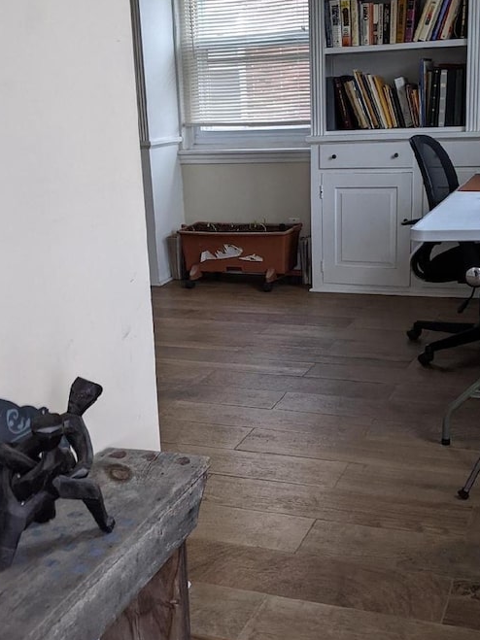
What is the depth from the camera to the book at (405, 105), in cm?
462.9
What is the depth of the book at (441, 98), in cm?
450.0
